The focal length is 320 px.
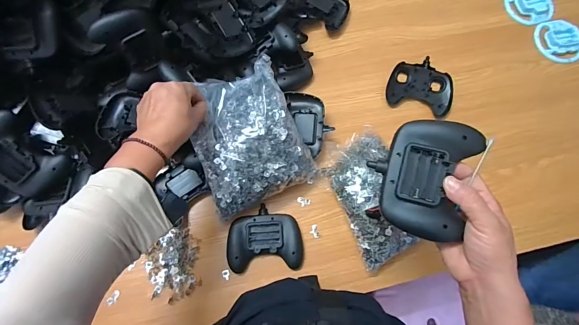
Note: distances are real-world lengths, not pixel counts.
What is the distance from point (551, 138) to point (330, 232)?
0.457m

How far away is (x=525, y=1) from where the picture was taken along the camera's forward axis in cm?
66.3

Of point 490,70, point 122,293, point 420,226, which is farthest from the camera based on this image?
point 490,70

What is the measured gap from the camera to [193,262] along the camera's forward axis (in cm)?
53.5

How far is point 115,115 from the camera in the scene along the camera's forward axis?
0.524 meters

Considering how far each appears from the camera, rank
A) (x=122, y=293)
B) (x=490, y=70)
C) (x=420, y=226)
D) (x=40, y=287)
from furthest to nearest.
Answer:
1. (x=490, y=70)
2. (x=122, y=293)
3. (x=420, y=226)
4. (x=40, y=287)

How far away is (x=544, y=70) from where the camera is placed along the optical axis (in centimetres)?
62.1

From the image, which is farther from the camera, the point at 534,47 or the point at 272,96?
the point at 534,47

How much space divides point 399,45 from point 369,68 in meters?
0.077

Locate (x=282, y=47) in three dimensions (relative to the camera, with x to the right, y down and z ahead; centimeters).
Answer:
(-1.3, -20.8, 57.2)

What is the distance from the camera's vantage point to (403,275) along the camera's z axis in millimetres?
527

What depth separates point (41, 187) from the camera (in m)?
0.524

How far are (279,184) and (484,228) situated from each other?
29.3 cm

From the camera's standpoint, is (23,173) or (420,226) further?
(23,173)

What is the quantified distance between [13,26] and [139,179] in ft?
1.176

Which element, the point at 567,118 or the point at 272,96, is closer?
the point at 272,96

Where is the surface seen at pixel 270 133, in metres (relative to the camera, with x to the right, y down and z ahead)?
(-0.028, -0.044, 0.475)

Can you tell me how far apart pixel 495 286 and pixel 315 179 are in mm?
322

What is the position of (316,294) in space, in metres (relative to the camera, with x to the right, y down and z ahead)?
(0.033, 0.159, 0.383)

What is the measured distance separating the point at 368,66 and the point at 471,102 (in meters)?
0.207

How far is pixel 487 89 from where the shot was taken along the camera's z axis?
23.28 inches

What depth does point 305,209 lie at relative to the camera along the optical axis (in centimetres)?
56.1

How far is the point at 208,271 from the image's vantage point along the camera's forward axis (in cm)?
53.5
